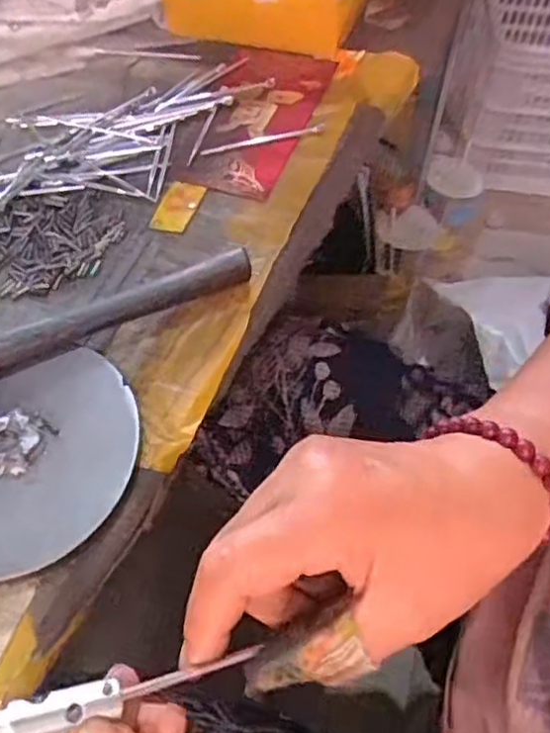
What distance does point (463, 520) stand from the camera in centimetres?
25.7

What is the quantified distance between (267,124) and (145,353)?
216 mm

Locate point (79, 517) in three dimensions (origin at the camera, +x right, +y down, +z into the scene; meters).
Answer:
(-0.089, 0.068, 0.306)

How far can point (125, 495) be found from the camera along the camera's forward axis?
1.042ft

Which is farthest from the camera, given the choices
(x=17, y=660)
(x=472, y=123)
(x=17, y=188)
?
(x=472, y=123)

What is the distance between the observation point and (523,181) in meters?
1.339

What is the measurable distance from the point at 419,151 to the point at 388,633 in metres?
0.886

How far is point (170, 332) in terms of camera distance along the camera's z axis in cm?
37.2

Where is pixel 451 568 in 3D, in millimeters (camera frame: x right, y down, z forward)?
(63, 72, 254)

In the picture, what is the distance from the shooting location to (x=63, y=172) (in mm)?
442

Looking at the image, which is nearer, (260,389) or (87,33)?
(260,389)

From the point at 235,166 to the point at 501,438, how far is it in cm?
26.1

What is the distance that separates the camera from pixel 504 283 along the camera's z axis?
1027 millimetres

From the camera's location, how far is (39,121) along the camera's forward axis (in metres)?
0.481

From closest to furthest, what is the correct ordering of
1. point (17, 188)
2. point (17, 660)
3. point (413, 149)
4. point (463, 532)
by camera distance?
1. point (463, 532)
2. point (17, 660)
3. point (17, 188)
4. point (413, 149)

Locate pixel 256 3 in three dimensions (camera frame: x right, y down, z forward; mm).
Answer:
(-14, -285, 498)

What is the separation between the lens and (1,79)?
0.508 metres

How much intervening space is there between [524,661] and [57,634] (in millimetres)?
220

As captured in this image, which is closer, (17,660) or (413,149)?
(17,660)

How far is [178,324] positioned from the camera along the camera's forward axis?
14.73 inches

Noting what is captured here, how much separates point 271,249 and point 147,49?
0.253 meters

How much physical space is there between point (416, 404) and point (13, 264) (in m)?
0.284

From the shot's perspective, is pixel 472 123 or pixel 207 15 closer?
pixel 207 15
